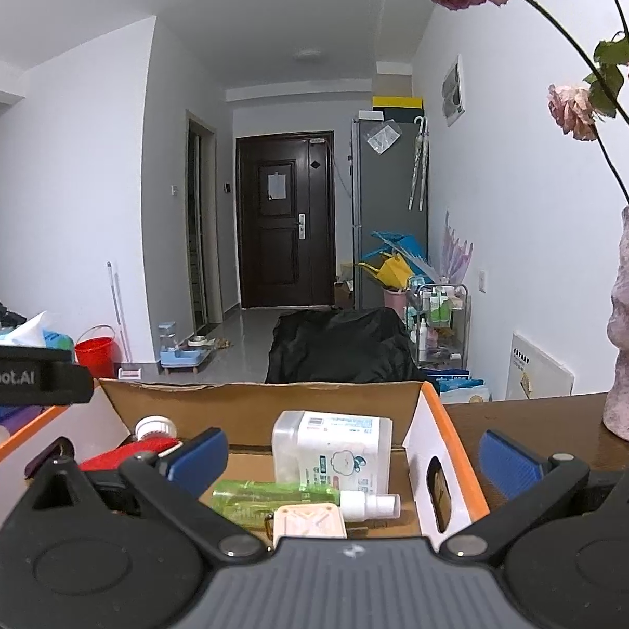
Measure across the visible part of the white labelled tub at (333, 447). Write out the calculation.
Actual span: about 8.3 cm
Opposite edges: (272, 447), (390, 457)
Apparent span = sqrt((390 - 272)^2 + (457 - 447)^2) = 118 px
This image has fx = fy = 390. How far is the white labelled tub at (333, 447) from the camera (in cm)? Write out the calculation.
Depth = focal length * actual span / apparent span = 390 * 8.3 / 118 = 27.4 cm
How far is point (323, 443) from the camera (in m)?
0.26
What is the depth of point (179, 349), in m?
2.65
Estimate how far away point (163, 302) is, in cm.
268.7
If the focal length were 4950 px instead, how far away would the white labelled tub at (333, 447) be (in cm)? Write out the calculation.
Depth = focal length * actual span / apparent span = 4950 * 8.3 / 118 = 348.2 cm
